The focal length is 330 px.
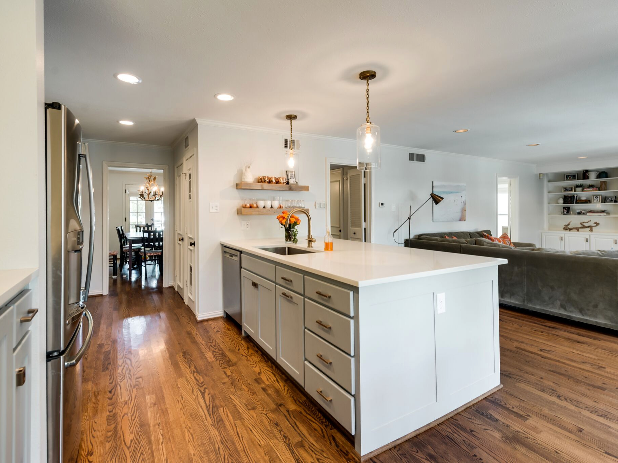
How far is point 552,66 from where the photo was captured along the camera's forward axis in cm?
247

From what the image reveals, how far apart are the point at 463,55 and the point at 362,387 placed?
7.39ft

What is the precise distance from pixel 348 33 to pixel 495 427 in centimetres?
241

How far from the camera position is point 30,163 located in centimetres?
121

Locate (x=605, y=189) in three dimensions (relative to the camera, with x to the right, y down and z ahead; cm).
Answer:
(668, -95, 729)

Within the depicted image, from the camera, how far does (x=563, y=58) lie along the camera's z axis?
2.35 meters

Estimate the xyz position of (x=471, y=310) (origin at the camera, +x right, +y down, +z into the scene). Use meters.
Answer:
(0.99, 0.48, 1.98)

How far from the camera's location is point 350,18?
6.10 feet

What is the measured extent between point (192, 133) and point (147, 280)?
326cm

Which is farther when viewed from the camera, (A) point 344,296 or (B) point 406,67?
(B) point 406,67

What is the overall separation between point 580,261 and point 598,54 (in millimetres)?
1911

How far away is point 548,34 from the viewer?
2019 millimetres

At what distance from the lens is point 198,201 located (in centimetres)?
380

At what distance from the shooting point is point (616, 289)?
298 cm

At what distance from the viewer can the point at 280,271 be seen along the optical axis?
92.4 inches

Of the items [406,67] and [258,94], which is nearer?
[406,67]

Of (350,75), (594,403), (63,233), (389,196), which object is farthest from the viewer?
(389,196)

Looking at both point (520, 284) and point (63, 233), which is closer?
point (63, 233)

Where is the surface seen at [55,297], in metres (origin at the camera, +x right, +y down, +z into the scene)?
(-0.99, 0.26, 1.33)

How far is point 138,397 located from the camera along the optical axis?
2188mm

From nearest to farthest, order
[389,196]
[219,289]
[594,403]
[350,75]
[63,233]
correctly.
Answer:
[63,233], [594,403], [350,75], [219,289], [389,196]

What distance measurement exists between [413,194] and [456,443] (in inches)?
177

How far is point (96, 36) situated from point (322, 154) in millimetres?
3022
